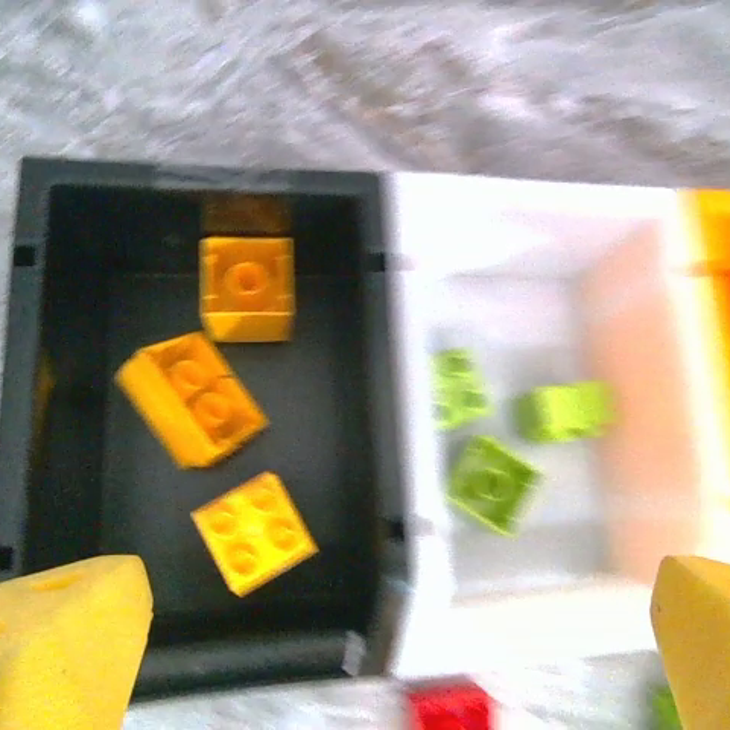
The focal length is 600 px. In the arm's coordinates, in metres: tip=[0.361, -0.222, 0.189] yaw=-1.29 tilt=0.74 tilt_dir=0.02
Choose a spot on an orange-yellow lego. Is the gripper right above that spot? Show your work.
Orange-yellow lego: at (254, 533)
Spot straight below the gripper: (312, 550)
Error right in the picture ≈ -0.024 m
Error up in the picture ≈ 0.007 m
Picture right, in the arm's axes = (cos(yaw), sin(yaw)) = (cos(-1.29), sin(-1.29)) = (0.277, -0.961)
Picture up, in the arm's axes = (-sin(yaw), cos(yaw)) = (0.961, 0.277)
Move = error right * picture right + error up * picture up = -0.024 * (0.277, -0.961) + 0.007 * (0.961, 0.277) = (0.000, 0.025) m
Goal = tip + move = (0.361, -0.222) + (0.000, 0.025) = (0.361, -0.197) m
Length of the move = sqrt(0.000^2 + 0.025^2) = 0.025 m
Lined up (within 0.02 m)? 0.025 >= 0.02, so no
